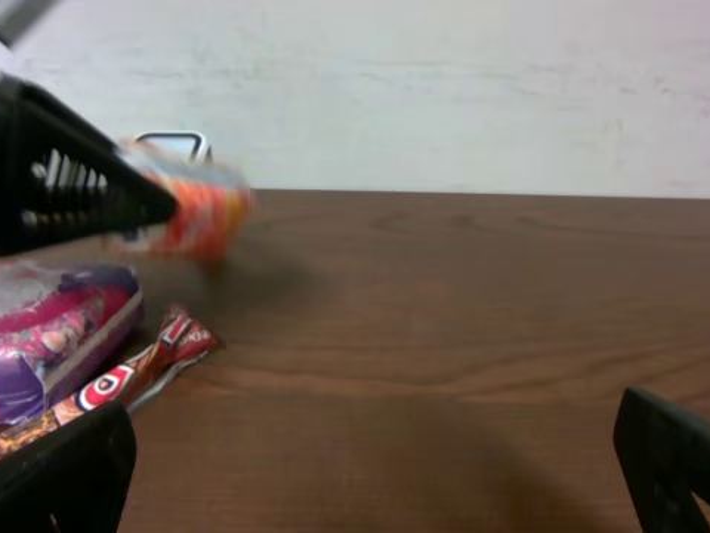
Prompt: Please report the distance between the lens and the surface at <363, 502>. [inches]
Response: 10.0 in

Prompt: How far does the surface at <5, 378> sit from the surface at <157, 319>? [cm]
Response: 13.1 cm

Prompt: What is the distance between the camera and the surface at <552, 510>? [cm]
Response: 25.0 cm

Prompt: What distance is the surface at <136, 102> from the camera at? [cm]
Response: 56.4 cm

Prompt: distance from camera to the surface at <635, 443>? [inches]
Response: 3.4 in

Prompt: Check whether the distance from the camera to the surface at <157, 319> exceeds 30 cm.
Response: yep

